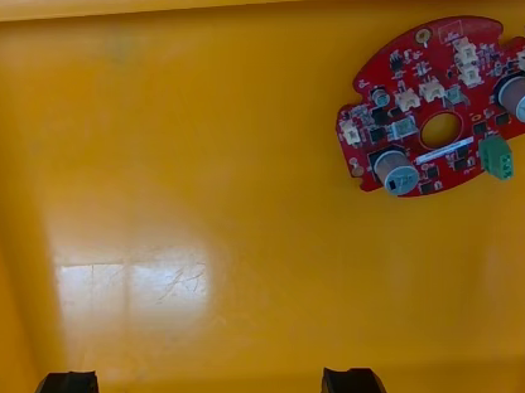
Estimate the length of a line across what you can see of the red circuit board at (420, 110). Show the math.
Real size: about 7.3 cm
Endpoints: (338, 137), (499, 86)
Size in the image = sqrt((499 - 338)^2 + (137 - 86)^2) = 169 px
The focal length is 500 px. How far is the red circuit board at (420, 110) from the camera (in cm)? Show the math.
Distance = focal length * real size / size in the image = 500 * 7.3 / 169 = 21.6 cm
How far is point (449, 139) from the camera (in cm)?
23.6
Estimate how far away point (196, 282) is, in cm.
27.3
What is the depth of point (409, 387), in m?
0.308
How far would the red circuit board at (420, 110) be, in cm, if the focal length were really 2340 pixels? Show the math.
Distance = focal length * real size / size in the image = 2340 * 7.3 / 169 = 101.1 cm
